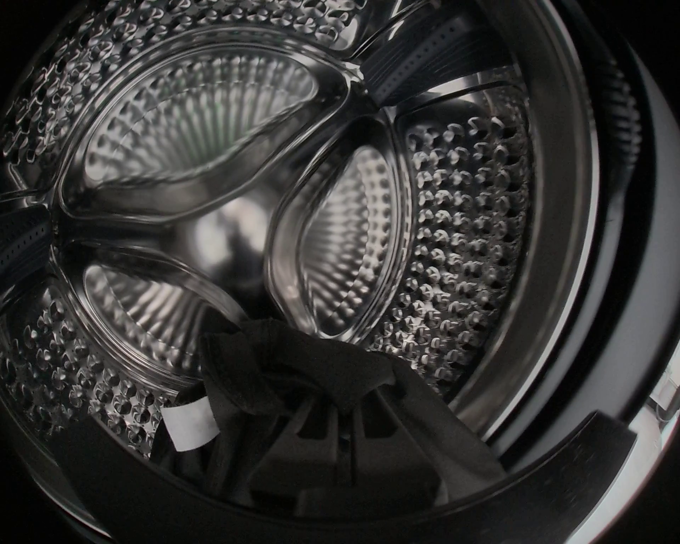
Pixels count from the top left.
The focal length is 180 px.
Compared with the surface at (x=289, y=141), the surface at (x=288, y=260) is farther from the lens by 0.048 metres.
The distance between the lens and the surface at (x=431, y=185) is 0.223 metres.
From the viewpoint of this photo, the surface at (x=371, y=114) is 0.193 metres away.
The camera sees the surface at (x=330, y=194) at a depth of 0.209 metres.
